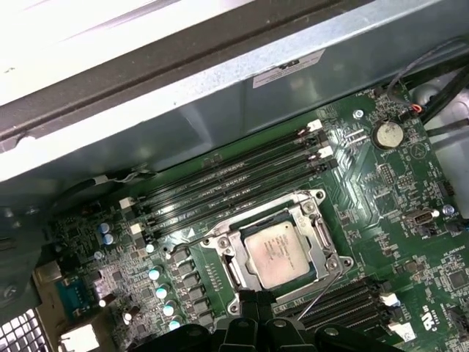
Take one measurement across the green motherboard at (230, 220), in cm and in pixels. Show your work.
Real size: about 31.7 cm
Edges: (54, 220), (461, 220)
Apparent size = 461 - 54 = 407 px
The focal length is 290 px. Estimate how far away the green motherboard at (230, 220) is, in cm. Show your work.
Depth = focal length * real size / apparent size = 290 * 31.7 / 407 = 22.6 cm
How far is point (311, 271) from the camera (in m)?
0.219
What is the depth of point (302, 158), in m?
0.221
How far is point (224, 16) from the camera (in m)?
0.076
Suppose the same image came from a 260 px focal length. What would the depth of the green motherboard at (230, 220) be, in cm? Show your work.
Depth = focal length * real size / apparent size = 260 * 31.7 / 407 = 20.3 cm
